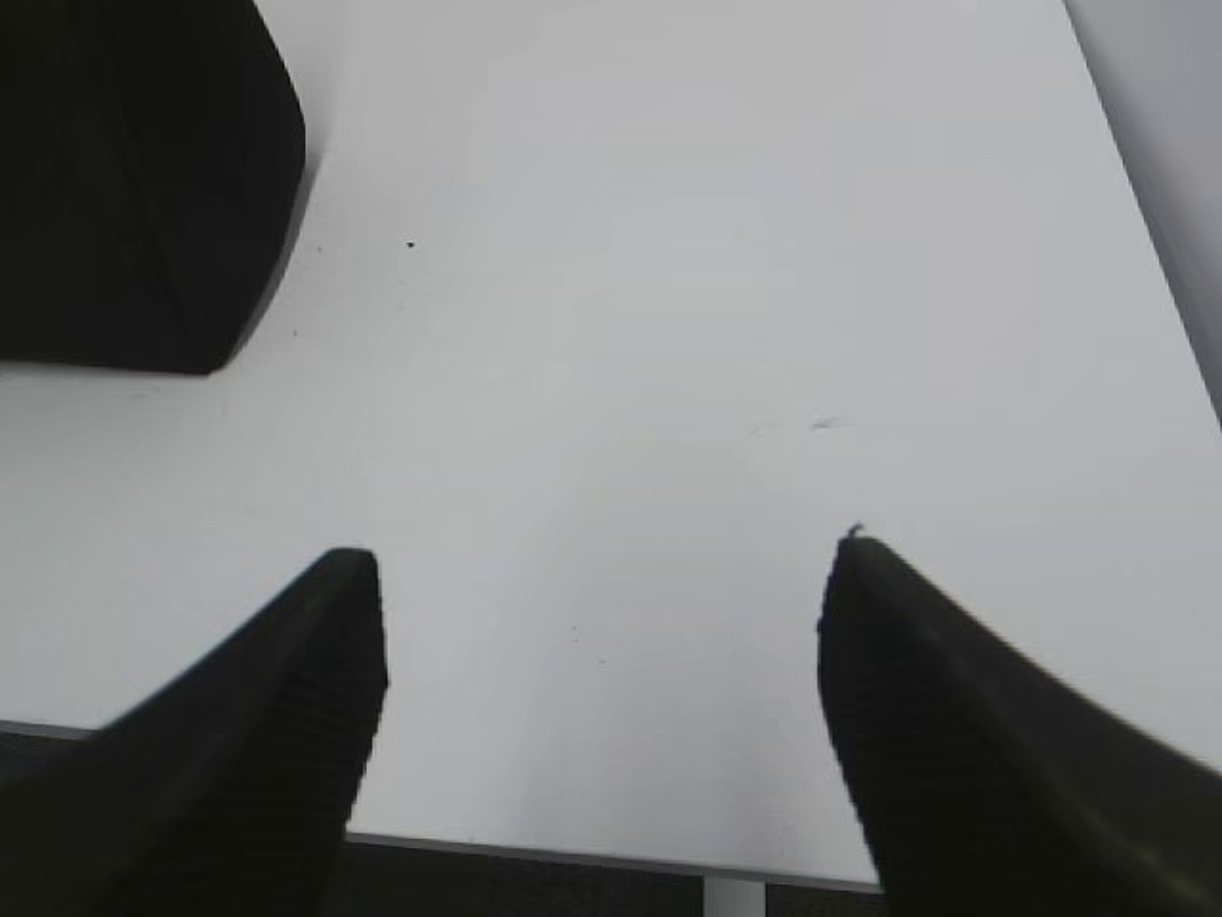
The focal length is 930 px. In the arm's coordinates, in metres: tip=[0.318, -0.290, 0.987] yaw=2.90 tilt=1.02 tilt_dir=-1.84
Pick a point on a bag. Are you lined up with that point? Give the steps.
Bag: pixel (136, 191)
Spot straight below the gripper: (567, 899)
Error right in the image ≈ -0.168 m
Error up in the image ≈ 0.230 m
Image right, in the arm's axes = (cos(yaw), sin(yaw)) = (cos(2.90), sin(2.90)) = (-0.971, 0.239)
Image up, in the arm's axes = (-sin(yaw), cos(yaw)) = (-0.239, -0.971)
Move = error right × image right + error up × image up = -0.168 × (-0.971, 0.239) + 0.230 × (-0.239, -0.971) = (0.108, -0.263) m
Target = tip + move = (0.318, -0.290) + (0.108, -0.263) = (0.426, -0.553) m
Distance to move = √(0.108² + (-0.263)²) = 0.284 m
Lined up (within 0.02 m)? 0.284 ≥ 0.02, so no
